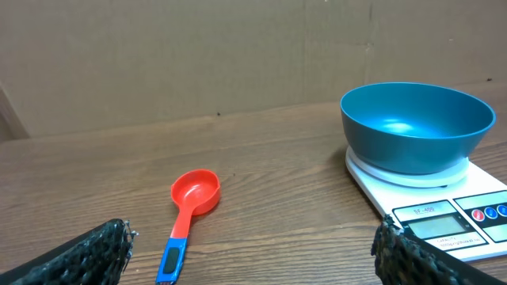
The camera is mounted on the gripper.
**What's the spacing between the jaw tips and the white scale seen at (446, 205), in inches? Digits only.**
11.2

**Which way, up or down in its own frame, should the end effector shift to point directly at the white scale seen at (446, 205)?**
down

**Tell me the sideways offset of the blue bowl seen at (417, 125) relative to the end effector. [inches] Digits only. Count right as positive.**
9.6

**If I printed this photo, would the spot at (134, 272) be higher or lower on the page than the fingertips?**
lower

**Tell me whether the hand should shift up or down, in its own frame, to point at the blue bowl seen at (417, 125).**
down

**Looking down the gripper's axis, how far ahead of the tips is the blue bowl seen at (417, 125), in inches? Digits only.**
11.3

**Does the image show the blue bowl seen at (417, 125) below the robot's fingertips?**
no

